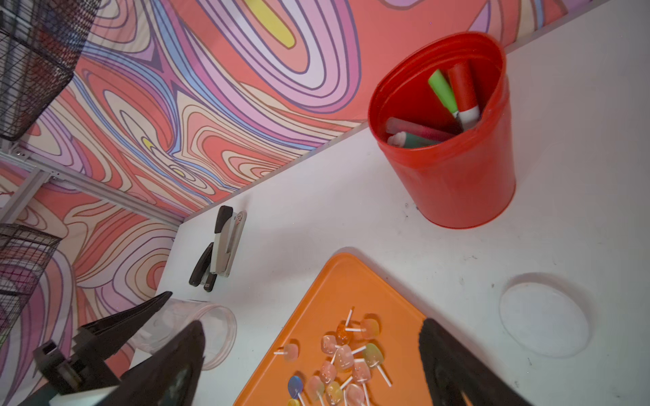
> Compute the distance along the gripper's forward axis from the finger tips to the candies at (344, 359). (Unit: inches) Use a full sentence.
The forward offset of the candies at (344, 359) from the gripper's fingertips along the approach axis is 4.0 in.
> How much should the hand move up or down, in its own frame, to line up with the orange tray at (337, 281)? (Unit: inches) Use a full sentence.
The up/down offset of the orange tray at (337, 281) from the tool axis, in the gripper's own frame, is 6.3 in down.
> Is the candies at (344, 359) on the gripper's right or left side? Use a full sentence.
With respect to the fingers, the candies at (344, 359) is located on the right.
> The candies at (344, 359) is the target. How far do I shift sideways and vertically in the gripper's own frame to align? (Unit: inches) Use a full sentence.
The sideways and vertical offset from the gripper's axis to the candies at (344, 359) is 1.4 in right and 7.4 in down.
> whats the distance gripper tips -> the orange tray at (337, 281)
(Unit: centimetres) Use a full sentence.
The orange tray at (337, 281) is located 25.1 cm from the end effector's fingertips.
